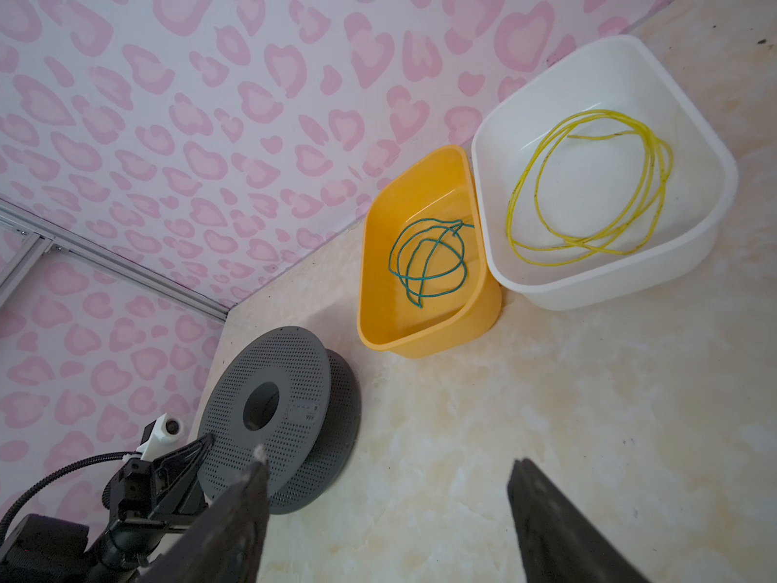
Operator: Is the orange tub at (x=433, y=191) located right or left of the gripper in the camera view?
(A) right
(B) left
Robot: A
Operator: In the frame, are the gripper jaws left or right of the white tub at (x=611, y=76)?
(A) right
(B) left
Robot: B
Operator: Which side of the gripper jaws is the grey perforated spool at (x=323, y=464) on in the image, right or left?
(A) left
(B) right
Robot: A
Operator: If the white tub at (x=611, y=76) is your reference, is the grey perforated spool at (x=323, y=464) up or down in this image?
(A) up
(B) down
Robot: B
Operator: Relative to the orange tub at (x=433, y=191), is the grey perforated spool at (x=323, y=464) up or down in the image?
(A) down
(B) up
Robot: A
